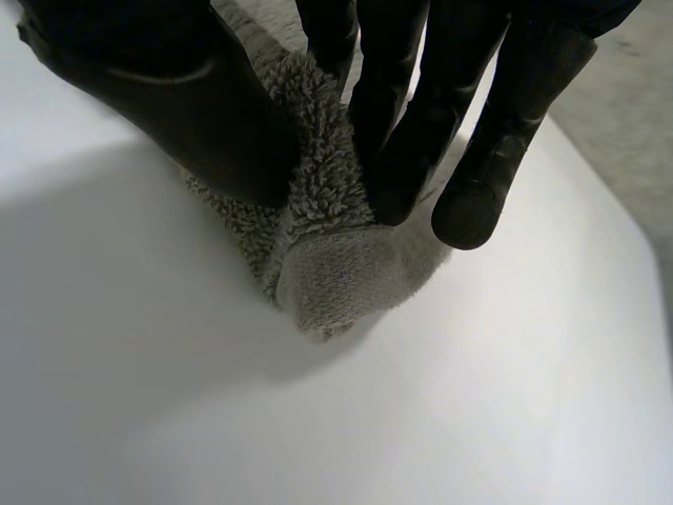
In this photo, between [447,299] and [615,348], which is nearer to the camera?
[447,299]

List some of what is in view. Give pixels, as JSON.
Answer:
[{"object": "towel", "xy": [337, 269]}]

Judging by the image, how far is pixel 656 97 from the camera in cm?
50.0

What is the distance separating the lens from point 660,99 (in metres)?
0.499

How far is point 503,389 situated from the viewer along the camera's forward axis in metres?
0.187

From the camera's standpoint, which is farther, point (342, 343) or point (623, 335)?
point (623, 335)

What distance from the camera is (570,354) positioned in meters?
0.245

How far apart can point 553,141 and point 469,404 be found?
442 millimetres

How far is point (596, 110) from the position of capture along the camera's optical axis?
538mm

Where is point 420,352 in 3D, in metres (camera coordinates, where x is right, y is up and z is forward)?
(0.035, -0.041, 0.165)

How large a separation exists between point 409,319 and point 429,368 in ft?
0.068

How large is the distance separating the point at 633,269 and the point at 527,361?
310 mm

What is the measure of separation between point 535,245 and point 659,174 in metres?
0.386

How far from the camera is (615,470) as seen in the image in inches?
8.62

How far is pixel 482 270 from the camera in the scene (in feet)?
0.734

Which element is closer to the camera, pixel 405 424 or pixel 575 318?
pixel 405 424

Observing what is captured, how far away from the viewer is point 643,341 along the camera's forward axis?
342 millimetres

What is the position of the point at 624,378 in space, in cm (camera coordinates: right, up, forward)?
(20.0, -8.9, 28.1)
